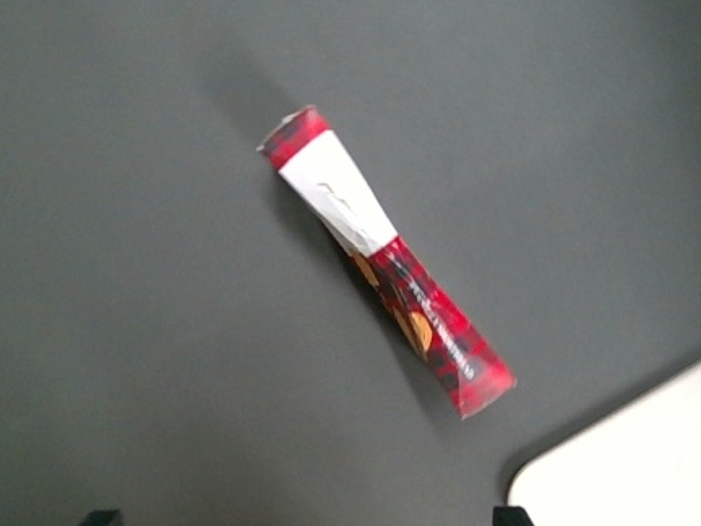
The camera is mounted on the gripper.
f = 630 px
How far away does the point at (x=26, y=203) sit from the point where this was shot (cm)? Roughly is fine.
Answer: The point at (x=26, y=203) sits about 48 cm away.
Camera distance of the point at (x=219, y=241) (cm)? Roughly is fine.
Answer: The point at (x=219, y=241) sits about 48 cm away.
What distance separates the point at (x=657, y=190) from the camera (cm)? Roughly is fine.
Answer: Maybe 47 cm.
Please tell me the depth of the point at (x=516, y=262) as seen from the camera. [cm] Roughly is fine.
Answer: I'd say 48 cm.
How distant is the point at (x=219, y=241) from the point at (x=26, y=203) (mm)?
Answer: Approximately 149 mm.
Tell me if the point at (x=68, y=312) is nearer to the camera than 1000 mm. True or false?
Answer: True.
